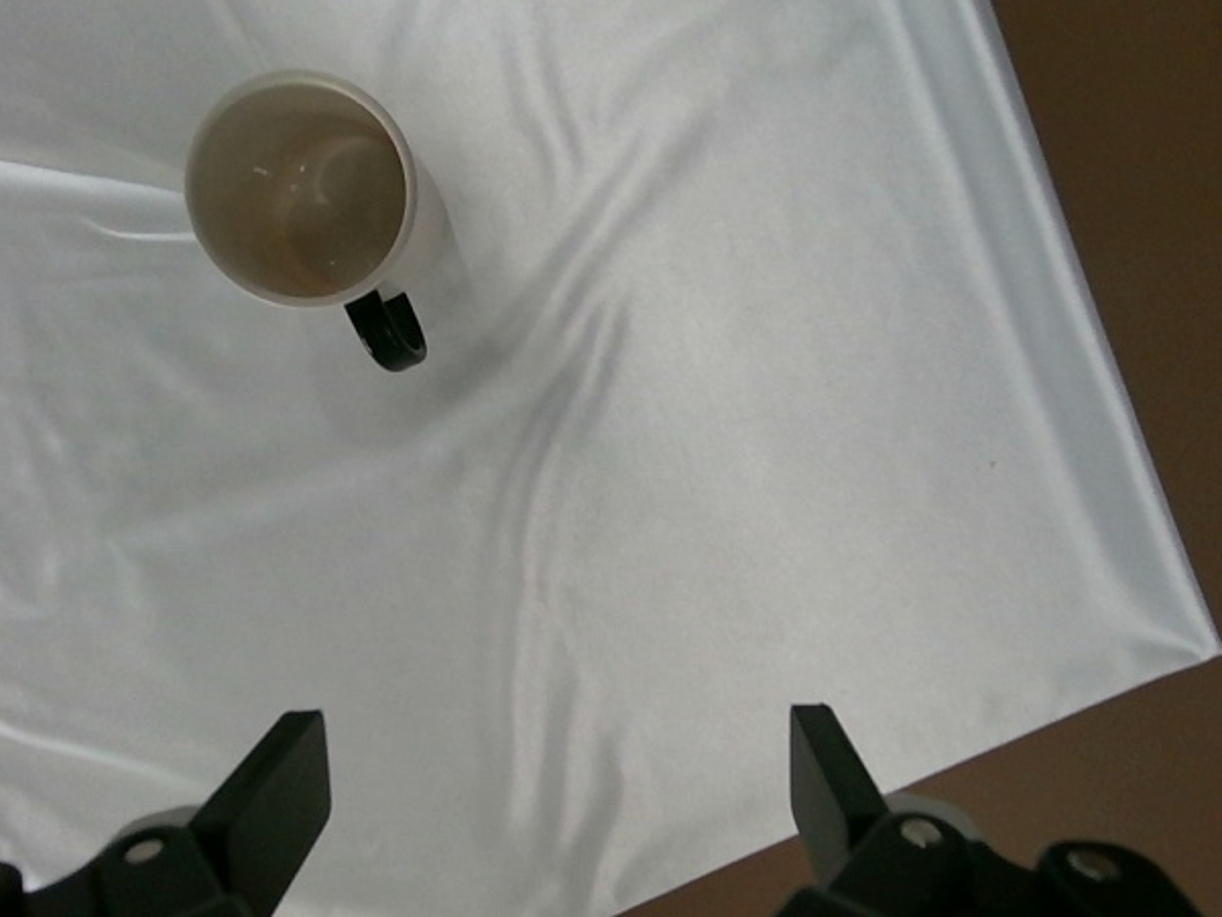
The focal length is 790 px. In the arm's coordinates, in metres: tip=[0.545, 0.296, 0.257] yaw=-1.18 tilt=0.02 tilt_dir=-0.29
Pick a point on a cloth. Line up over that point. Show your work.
Cloth: at (759, 430)
Spot straight below the gripper: (581, 496)
Offset right in the picture ≈ 0.094 m
Offset up in the picture ≈ 0.034 m
Picture right, in the arm's axes = (cos(yaw), sin(yaw)) = (cos(-1.18), sin(-1.18)) = (0.381, -0.925)
Picture up, in the arm's axes = (-sin(yaw), cos(yaw)) = (0.925, 0.381)
Move = offset right × picture right + offset up × picture up = 0.094 × (0.381, -0.925) + 0.034 × (0.925, 0.381) = (0.067, -0.074) m
Target = tip + move = (0.545, 0.296) + (0.067, -0.074) = (0.612, 0.222) m
Length of the move = √(0.067² + (-0.074)²) = 0.100 m
Lined up before moving (within 0.02 m)? 0.100 ≥ 0.02, so no
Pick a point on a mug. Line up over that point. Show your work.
Mug: at (316, 210)
Spot straight below the gripper: (581, 496)
Offset right in the picture ≈ -0.132 m
Offset up in the picture ≈ 0.150 m
Picture right, in the arm's axes = (cos(yaw), sin(yaw)) = (cos(-1.18), sin(-1.18)) = (0.381, -0.925)
Picture up, in the arm's axes = (-sin(yaw), cos(yaw)) = (0.925, 0.381)
Move = offset right × picture right + offset up × picture up = -0.132 × (0.381, -0.925) + 0.150 × (0.925, 0.381) = (0.088, 0.179) m
Target = tip + move = (0.545, 0.296) + (0.088, 0.179) = (0.633, 0.475) m
Length of the move = √(0.088² + 0.179²) = 0.199 m
Lined up before moving (within 0.02 m)? 0.199 ≥ 0.02, so no
